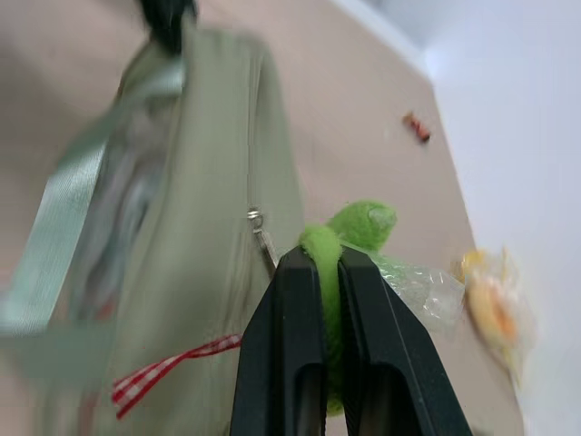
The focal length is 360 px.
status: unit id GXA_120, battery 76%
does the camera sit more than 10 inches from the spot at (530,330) yes
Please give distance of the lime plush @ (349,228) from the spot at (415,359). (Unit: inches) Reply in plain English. 2.0 inches
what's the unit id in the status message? GXA_120
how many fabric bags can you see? just one
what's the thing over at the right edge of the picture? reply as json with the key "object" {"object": "something yellow and orange in a clear plastic wrapper"}
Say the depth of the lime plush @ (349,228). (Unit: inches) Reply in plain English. The camera is 4.2 inches from the lime plush @ (349,228).
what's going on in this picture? a dark two-fingered gripper is holding something bright green and fuzzy above a greenish-grey fabric bag, with a couple of other small things lying on the surface behind.
